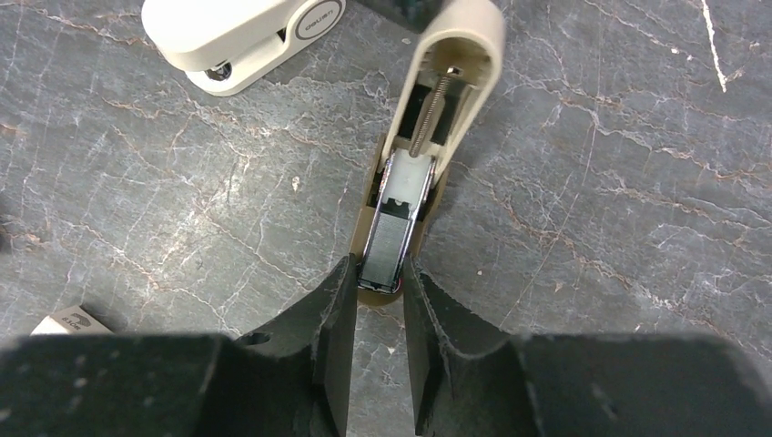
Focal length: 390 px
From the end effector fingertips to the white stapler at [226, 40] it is 9.2cm.
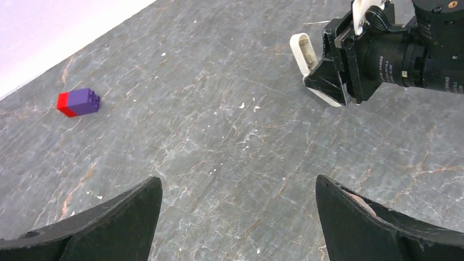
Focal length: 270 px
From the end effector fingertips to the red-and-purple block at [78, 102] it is 42.5cm.
